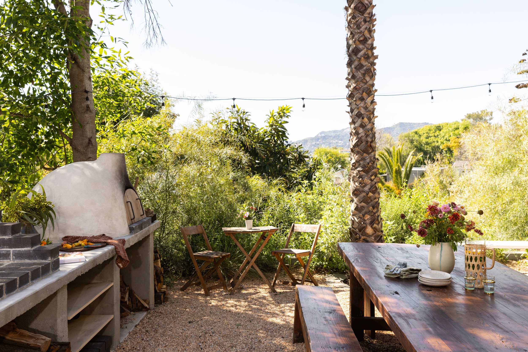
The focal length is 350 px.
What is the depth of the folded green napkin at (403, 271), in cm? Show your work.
Endpoints: (383, 270), (419, 272)
Real size ≈ 26.9 cm
Size in the image = √((419 - 383)² + (272 - 270)²) = 36 px
Distance = focal length × real size / size in the image = 350 × 26.9 / 36 = 261.5 cm
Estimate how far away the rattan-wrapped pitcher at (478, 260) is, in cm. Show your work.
Endpoints: (479, 238), (479, 288)
Real size ≈ 33.8 cm
Size in the image = 288 - 238 = 50 px
Distance = focal length × real size / size in the image = 350 × 33.8 / 50 = 236.6 cm
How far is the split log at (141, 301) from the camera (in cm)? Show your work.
Endpoints: (132, 291), (149, 309)
Real size ≈ 31.4 cm
Size in the image = √((149 - 132)² + (309 - 291)²) = 25 px
Distance = focal length × real size / size in the image = 350 × 31.4 / 25 = 439.6 cm
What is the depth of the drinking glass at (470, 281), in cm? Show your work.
Endpoints: (471, 270), (468, 290)
Real size ≈ 13.0 cm
Size in the image = √((471 - 468)² + (290 - 270)²) = 20 px
Distance = focal length × real size / size in the image = 350 × 13.0 / 20 = 227.5 cm
